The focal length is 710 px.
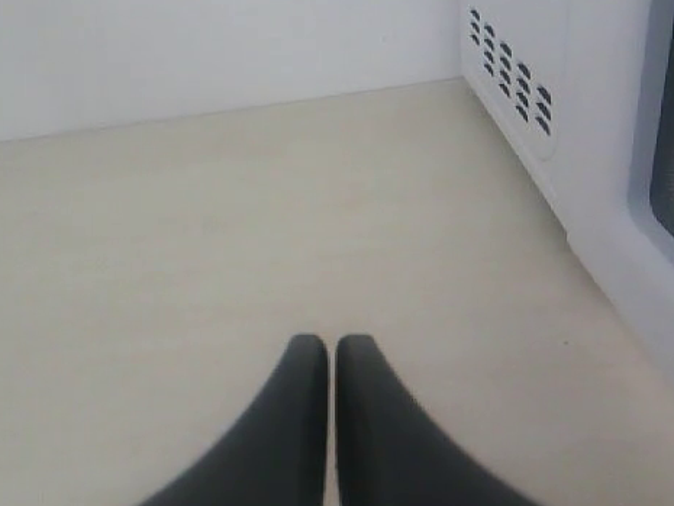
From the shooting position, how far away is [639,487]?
0.30 metres

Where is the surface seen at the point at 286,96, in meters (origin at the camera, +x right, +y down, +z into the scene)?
(-0.046, -0.142, 0.643)

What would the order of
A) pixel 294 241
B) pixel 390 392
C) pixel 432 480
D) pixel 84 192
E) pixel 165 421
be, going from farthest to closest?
pixel 84 192 → pixel 294 241 → pixel 165 421 → pixel 390 392 → pixel 432 480

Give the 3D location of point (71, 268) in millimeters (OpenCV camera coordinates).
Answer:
(-177, 10, 480)

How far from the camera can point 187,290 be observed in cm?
44.5

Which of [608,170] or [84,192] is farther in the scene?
[84,192]

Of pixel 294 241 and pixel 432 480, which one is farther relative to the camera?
pixel 294 241

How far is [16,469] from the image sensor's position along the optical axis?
349 millimetres

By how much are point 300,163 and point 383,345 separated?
0.725 ft

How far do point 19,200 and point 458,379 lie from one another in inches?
15.25

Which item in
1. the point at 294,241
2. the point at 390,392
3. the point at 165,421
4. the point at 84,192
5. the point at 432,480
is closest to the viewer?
the point at 432,480

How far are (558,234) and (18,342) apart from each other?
1.093 feet

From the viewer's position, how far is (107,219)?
20.72 inches

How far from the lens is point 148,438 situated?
35.4cm

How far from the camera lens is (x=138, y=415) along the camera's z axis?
1.204 ft

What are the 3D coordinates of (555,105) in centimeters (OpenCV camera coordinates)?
(12.9, -8.7, 41.9)

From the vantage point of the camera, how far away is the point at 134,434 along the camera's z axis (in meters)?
0.36

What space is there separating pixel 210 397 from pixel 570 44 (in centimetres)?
26.6

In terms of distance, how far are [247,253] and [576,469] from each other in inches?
9.63

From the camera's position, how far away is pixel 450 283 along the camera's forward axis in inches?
16.56

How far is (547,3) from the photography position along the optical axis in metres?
0.40

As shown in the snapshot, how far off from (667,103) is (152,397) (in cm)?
28.6

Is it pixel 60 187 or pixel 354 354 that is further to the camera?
pixel 60 187
